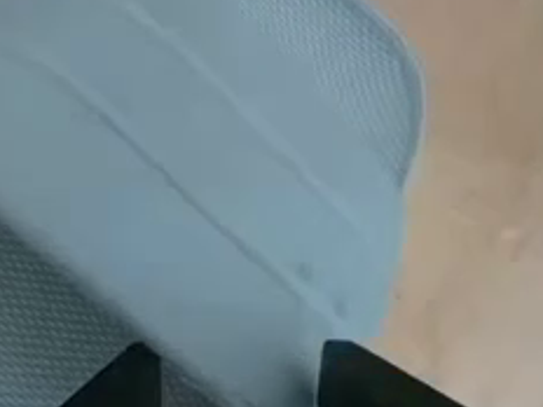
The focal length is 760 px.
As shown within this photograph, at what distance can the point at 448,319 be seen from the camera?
22.5 centimetres

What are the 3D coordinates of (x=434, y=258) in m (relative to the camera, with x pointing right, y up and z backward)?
(0.046, -0.016, -0.230)

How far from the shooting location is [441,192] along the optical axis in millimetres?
241

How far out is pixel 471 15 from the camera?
280 mm

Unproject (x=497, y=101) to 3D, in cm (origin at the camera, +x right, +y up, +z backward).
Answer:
(7.4, 3.4, -27.2)

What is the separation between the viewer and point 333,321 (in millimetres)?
134

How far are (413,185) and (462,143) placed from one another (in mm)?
30

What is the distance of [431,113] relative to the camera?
9.85 inches

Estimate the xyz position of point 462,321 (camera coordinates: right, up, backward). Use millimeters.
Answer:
(54, -34, -228)

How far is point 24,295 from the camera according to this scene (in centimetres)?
14.4

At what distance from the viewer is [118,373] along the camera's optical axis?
3.43 inches

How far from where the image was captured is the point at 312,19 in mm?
182

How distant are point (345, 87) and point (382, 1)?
8.3 cm

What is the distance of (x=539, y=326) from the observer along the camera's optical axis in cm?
24.8
